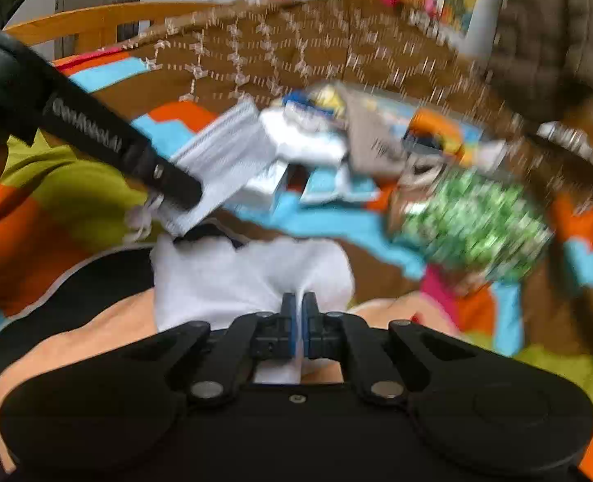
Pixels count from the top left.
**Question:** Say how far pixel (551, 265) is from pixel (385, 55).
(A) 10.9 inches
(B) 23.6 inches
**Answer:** B

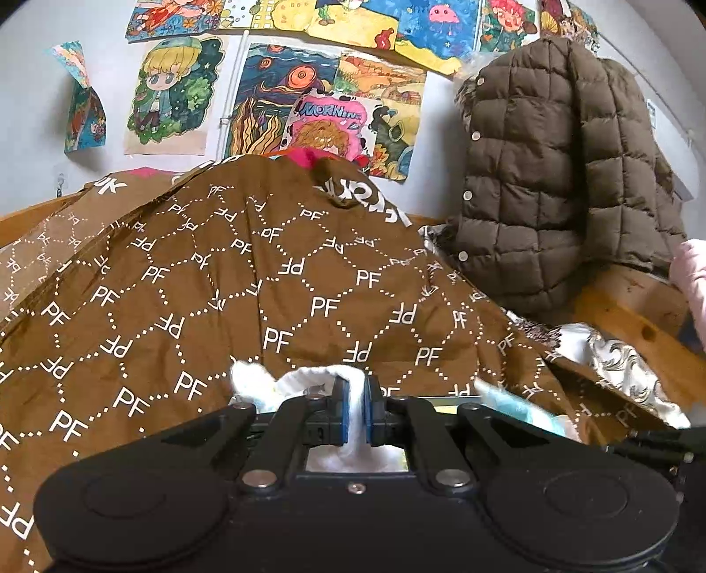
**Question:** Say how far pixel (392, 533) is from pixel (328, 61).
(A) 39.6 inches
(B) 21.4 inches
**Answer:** A

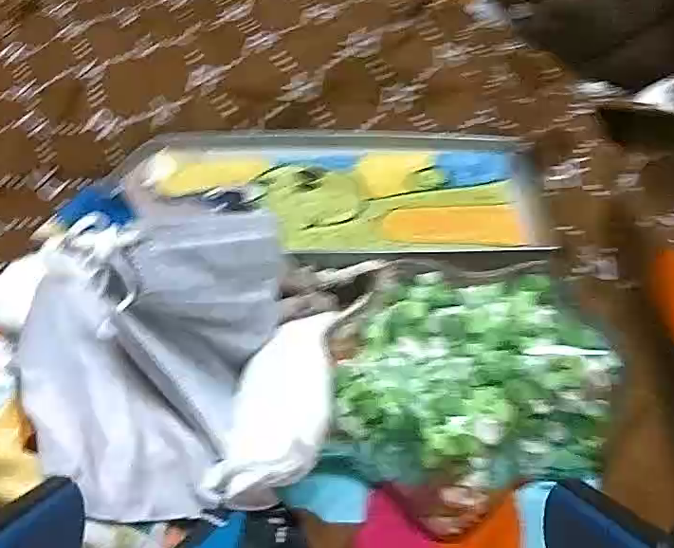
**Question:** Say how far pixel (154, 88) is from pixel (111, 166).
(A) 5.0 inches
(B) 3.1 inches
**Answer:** A

